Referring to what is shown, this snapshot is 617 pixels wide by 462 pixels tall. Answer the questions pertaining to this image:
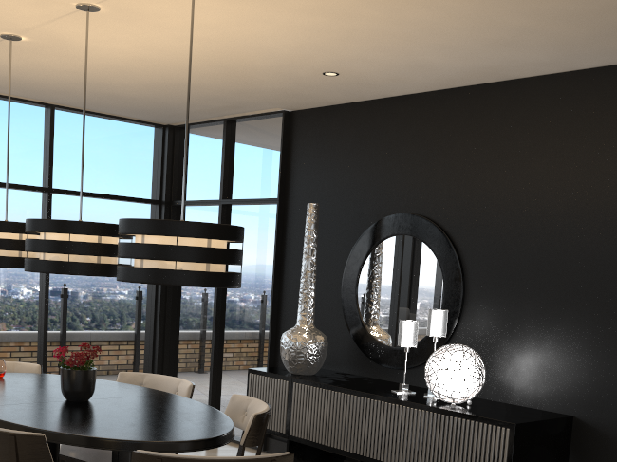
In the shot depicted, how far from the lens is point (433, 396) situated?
5.20 meters

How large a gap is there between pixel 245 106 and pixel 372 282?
5.85 feet

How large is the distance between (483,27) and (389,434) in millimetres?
2340

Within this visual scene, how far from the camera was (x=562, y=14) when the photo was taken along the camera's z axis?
13.4ft

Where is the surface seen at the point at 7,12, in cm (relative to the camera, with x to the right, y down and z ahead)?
(-156, -112, 449)

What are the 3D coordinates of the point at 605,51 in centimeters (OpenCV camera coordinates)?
(154, -91, 466)

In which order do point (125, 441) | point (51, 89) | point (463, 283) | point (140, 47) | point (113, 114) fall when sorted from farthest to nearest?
point (113, 114) → point (51, 89) → point (463, 283) → point (140, 47) → point (125, 441)

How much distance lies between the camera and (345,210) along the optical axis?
6286 millimetres

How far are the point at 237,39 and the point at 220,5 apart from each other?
59 cm

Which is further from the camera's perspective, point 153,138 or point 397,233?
point 153,138

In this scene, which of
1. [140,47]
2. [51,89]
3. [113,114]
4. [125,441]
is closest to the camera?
[125,441]

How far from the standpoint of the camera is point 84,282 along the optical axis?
7.31 m

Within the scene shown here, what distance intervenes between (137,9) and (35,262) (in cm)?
135

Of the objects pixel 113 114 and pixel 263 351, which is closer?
pixel 263 351

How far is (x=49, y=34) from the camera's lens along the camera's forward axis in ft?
16.0

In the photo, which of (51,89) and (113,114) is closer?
(51,89)

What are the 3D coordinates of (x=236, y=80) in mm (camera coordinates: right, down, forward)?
(-484, -993, 5802)

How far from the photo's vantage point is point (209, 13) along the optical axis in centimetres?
433

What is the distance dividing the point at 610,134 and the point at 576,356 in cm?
125

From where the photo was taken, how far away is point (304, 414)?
5564mm

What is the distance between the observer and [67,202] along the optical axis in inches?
284

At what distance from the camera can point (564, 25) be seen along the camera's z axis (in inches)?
167

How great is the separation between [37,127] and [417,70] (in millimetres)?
3383
